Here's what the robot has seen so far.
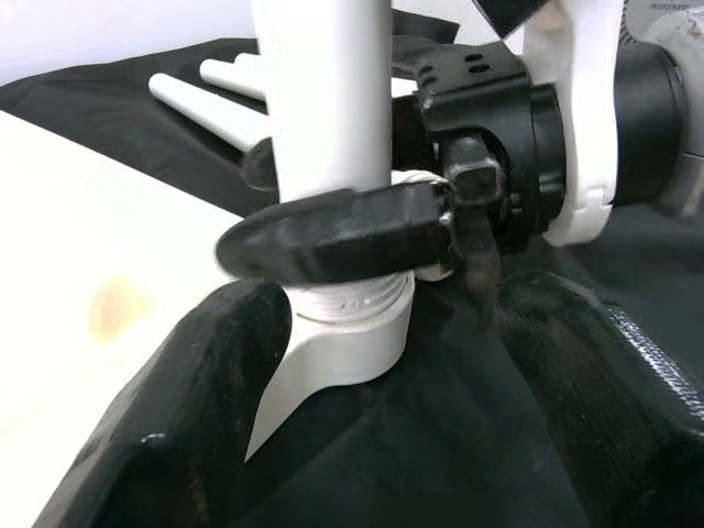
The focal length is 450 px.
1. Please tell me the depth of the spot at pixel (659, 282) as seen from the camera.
20.0 centimeters
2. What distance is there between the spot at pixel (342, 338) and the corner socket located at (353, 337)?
0.4 centimeters
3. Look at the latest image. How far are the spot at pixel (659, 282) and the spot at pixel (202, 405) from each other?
21.1 centimeters
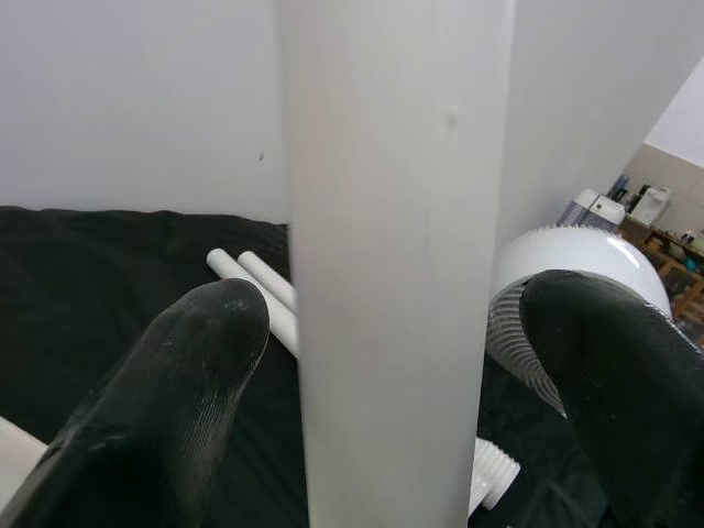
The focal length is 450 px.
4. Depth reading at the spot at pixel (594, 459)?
7.4 centimeters
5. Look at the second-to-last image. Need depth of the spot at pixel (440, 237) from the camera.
11.0 centimeters
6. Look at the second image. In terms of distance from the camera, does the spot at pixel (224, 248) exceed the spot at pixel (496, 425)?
Yes
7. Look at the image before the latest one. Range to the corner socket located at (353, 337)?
15.6 centimeters
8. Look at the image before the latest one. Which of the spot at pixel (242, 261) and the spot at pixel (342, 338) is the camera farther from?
The spot at pixel (342, 338)
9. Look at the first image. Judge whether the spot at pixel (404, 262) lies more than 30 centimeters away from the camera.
No
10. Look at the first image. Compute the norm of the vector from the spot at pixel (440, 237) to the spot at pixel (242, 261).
5.6 centimeters
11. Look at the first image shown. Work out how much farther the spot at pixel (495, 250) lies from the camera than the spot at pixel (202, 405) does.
4.8 centimeters
